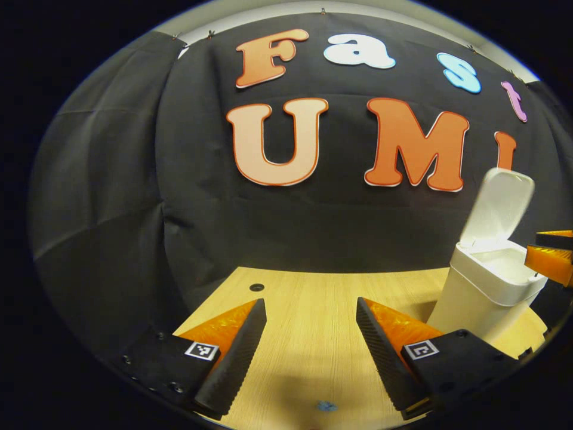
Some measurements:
<question>What distance is the point at 428,298 from the camera at?</question>
<answer>The camera is 0.36 metres from the point at 428,298.</answer>
<question>Based on this photo, what's the distance between the point at 193,171 and the point at 207,171?</question>
<answer>It comes to 0.06 metres.</answer>
<question>How far is the counter at 310,346 from the point at 459,190? If something is missing from the image, reply None.</question>
<answer>About 0.66 metres.</answer>
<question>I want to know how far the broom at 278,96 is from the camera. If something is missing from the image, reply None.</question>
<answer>None</answer>
